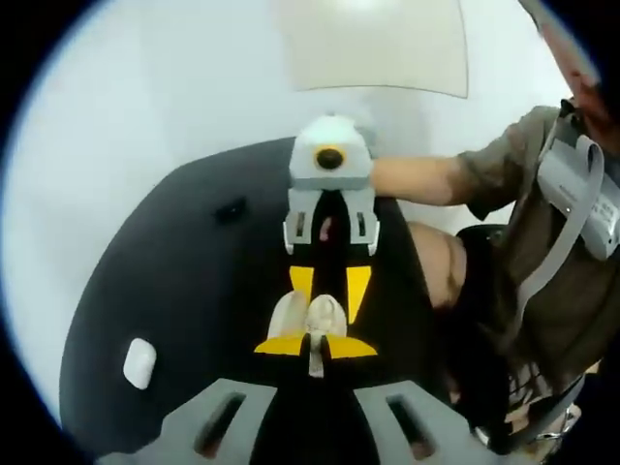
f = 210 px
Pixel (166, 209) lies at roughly 15 inches from the camera.
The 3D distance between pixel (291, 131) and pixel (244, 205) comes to 16 inches.
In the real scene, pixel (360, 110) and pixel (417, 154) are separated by 10 inches, point to point.
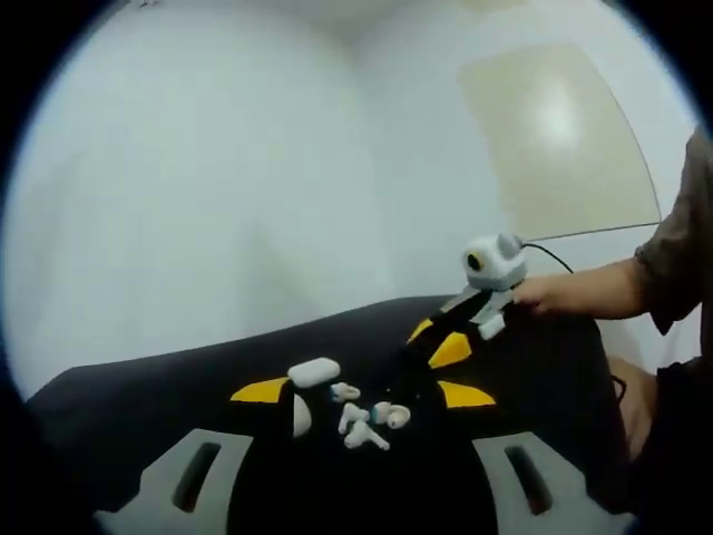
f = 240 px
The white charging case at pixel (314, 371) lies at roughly 10 inches from the camera.
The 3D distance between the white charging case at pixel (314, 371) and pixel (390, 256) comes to 31 inches.
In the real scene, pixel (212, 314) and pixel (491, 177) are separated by 37 inches, point to point.
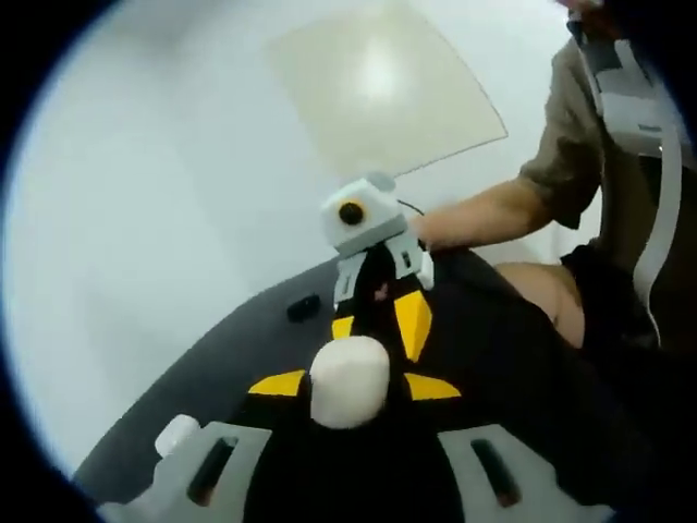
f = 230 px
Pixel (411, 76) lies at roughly 21 inches from the camera.
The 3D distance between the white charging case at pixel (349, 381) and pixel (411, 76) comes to 32 inches.
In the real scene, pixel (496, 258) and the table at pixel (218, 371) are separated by 32 inches, point to point.
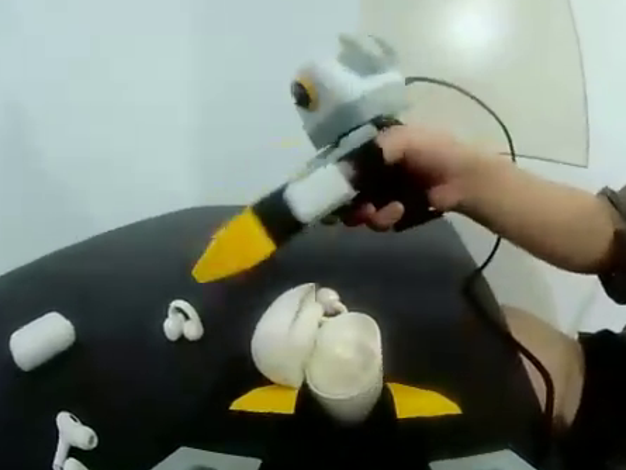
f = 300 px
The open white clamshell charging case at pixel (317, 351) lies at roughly 4 inches from the camera.
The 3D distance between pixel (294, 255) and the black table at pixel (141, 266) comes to 8 inches.
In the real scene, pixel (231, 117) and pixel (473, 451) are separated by 34 inches, point to point.
